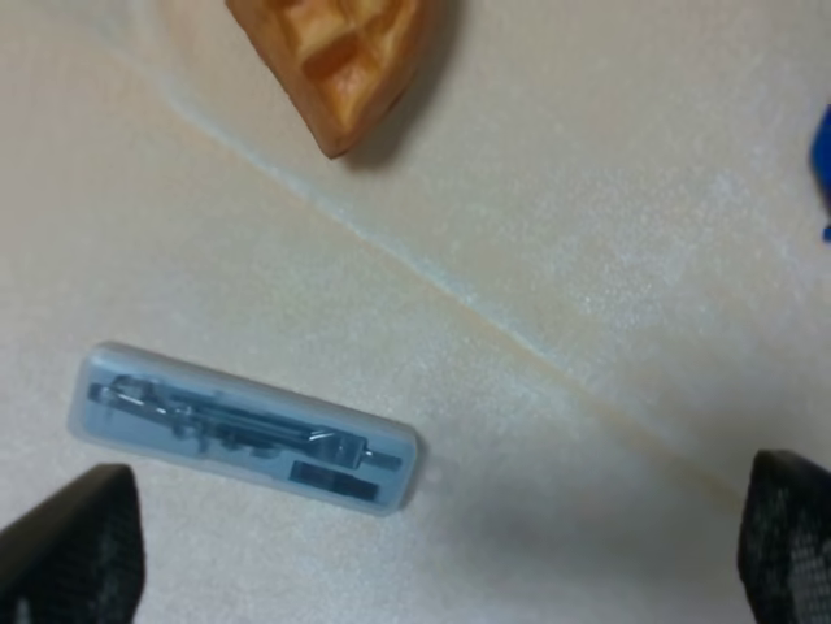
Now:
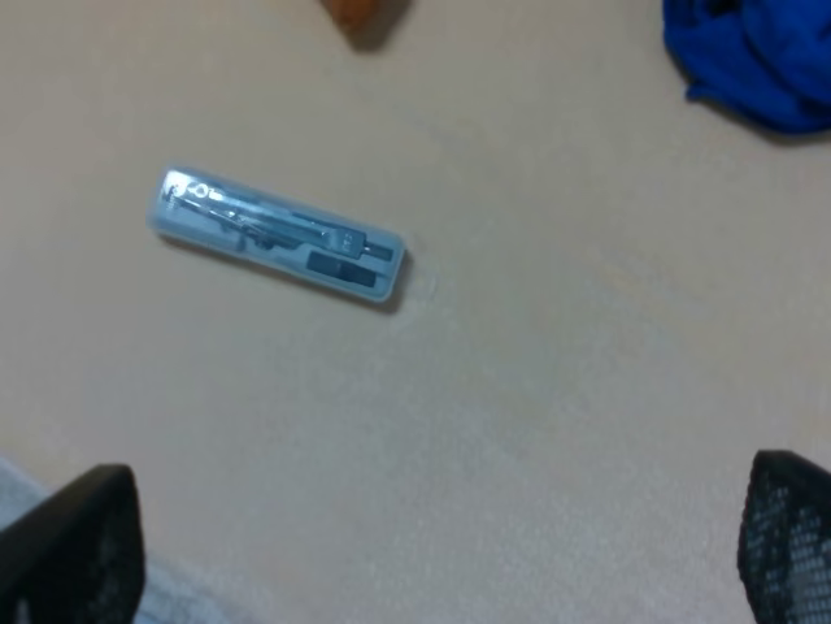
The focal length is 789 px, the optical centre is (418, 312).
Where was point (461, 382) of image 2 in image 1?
[478, 584]
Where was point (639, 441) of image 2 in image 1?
out of view
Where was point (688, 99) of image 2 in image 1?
[825, 237]
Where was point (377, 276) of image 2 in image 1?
[380, 489]
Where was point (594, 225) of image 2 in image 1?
[666, 405]
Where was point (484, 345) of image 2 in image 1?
[510, 543]
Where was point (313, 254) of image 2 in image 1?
[298, 464]
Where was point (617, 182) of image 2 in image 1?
[706, 351]
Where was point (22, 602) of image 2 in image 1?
on the gripper
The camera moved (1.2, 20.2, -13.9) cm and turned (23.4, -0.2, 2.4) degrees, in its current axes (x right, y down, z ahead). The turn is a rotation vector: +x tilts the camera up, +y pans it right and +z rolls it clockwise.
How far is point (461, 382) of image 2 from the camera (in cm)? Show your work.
Same point in image 1: (478, 584)
Lens distortion: small
Corrected for the turn = (478, 584) rotated by (-23.4, 0.2, -2.4) degrees = (521, 1029)
Shift in y = 1029 - 382 = 647 px
Pixels from centre = 1029 - 312 = 717 px
Depth = (focal length * move down - pixels from centre * move ahead) / shift = (789 * 20.2 - 717 * (-13.9)) / 647 = (15937.8 - (-9966.3)) / 647 = 25904.1 / 647 = 40.0 cm
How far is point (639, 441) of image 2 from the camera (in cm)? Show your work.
Same point in image 1: out of view, so can't triangulate
Depth by eye: about 40.6 cm
